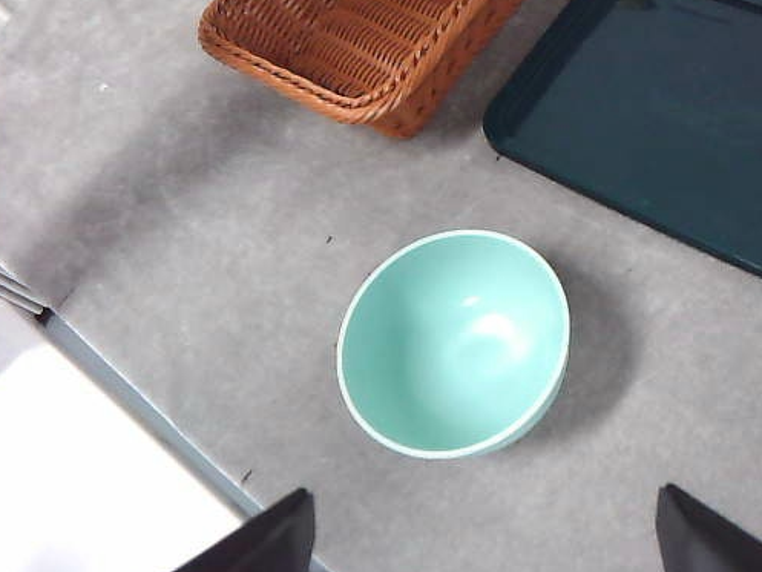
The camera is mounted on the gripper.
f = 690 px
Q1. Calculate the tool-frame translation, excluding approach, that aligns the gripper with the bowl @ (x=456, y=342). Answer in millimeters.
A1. left 16 millimeters, down 68 millimeters

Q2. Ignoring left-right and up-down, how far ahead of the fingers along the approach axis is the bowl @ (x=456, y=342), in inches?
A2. 10.1 inches

